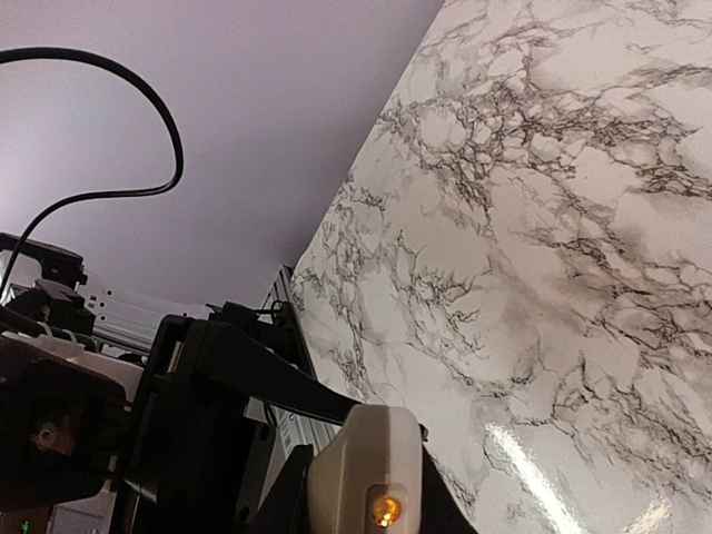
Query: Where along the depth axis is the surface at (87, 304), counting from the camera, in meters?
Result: Approx. 0.404 meters.
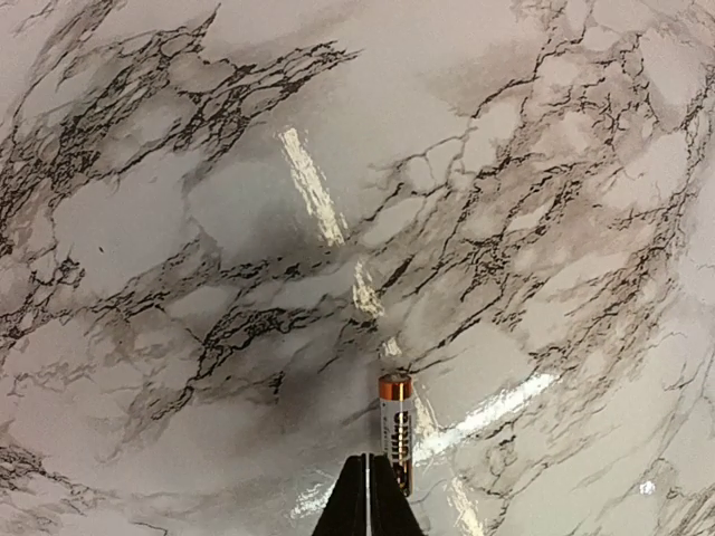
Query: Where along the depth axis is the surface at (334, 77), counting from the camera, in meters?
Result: Approx. 0.115 meters.
